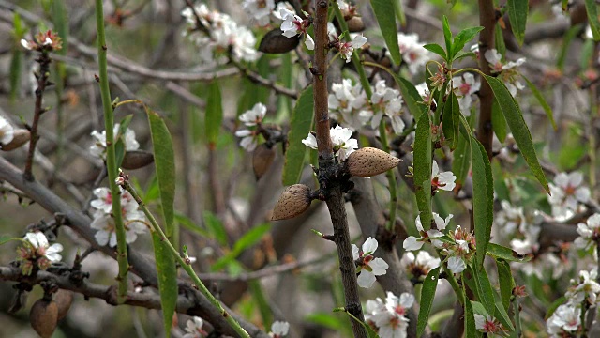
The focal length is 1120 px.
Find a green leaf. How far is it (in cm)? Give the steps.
Location: (482, 199)
Opposite edges: (475, 138), (482, 268)
Apparent size = sqrt((482 - 475)^2 + (268 - 138)^2) = 130 px
Physical size ≈ 7.8 cm
Depth = focal length * physical size / apparent size = 1120 * 7.8 / 130 = 67.2 cm
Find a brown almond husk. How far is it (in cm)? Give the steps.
Location: (370, 161)
Opposite edges: (346, 163), (399, 160)
Apparent size = sqrt((399 - 346)^2 + (163 - 160)^2) = 53 px
Physical size ≈ 3.2 cm
Depth = focal length * physical size / apparent size = 1120 * 3.2 / 53 = 67.6 cm
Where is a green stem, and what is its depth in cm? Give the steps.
Location: (382, 122)
Opposite edges: (336, 6), (392, 231)
Apparent size = sqrt((392 - 336)^2 + (231 - 6)^2) = 232 px
Physical size ≈ 17.0 cm
Depth = focal length * physical size / apparent size = 1120 * 17.0 / 232 = 82.1 cm
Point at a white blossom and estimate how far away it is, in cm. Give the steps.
Location: (337, 141)
Opposite edges: (302, 140), (357, 144)
Apparent size = sqrt((357 - 302)^2 + (144 - 140)^2) = 55 px
Physical size ≈ 3.5 cm
Depth = focal length * physical size / apparent size = 1120 * 3.5 / 55 = 71.3 cm
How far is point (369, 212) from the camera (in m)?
0.881
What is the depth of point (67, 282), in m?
0.829
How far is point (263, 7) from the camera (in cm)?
88.8
